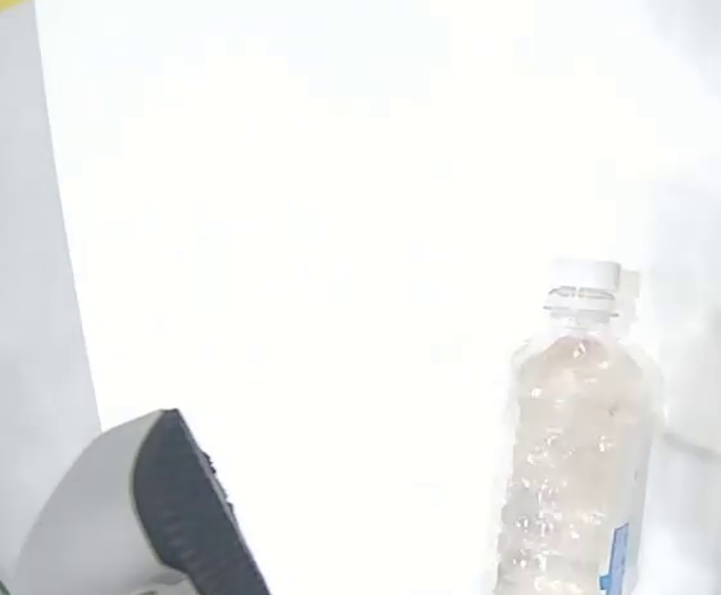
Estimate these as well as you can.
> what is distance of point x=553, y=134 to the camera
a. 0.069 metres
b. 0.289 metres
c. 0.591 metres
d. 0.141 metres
b.
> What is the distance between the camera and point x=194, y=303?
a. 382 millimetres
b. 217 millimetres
a.
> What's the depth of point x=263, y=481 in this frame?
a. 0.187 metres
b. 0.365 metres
b.
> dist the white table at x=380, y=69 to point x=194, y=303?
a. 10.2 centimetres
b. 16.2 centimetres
b.
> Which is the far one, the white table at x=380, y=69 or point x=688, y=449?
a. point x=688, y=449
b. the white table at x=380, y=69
b.
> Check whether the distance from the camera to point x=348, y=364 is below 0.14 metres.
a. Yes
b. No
b.
